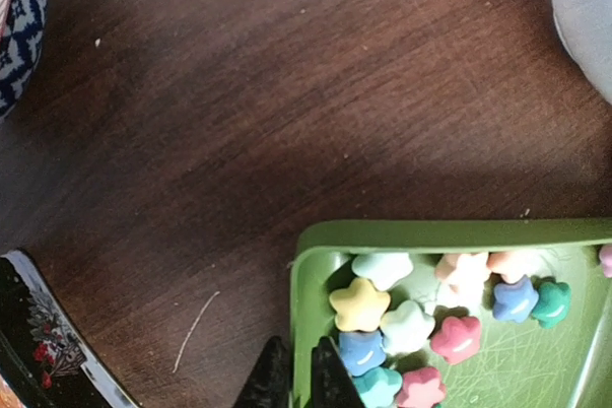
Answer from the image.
| lateral move to align with the green tray located at (x=419, y=233) | 4.2 centimetres right. |
| fingertip approach offset of the green tray located at (x=419, y=233) | 3.3 centimetres. |
